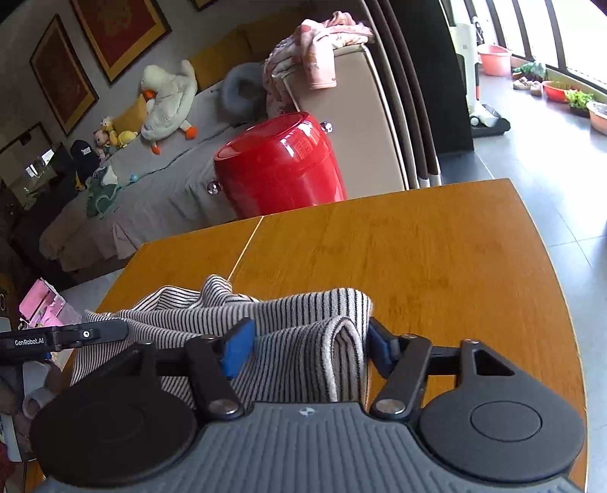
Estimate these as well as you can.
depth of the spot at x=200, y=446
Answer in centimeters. 4.3 centimeters.
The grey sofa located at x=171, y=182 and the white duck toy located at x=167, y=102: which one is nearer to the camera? The grey sofa.
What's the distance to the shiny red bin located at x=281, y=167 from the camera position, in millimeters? 499 millimeters.
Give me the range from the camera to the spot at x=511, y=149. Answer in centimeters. 108.5 centimeters.
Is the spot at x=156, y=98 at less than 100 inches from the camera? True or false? True.
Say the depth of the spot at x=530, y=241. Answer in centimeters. 15.3 centimeters.
